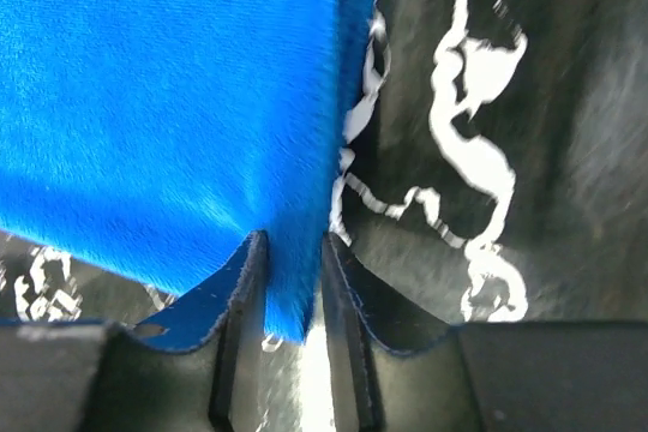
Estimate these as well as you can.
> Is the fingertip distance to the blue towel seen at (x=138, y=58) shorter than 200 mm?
yes
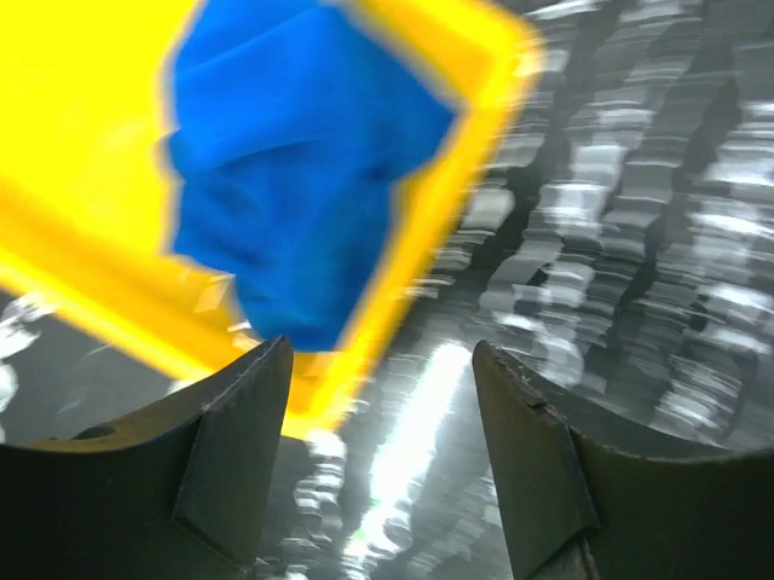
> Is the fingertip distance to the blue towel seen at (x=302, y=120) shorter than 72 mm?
no
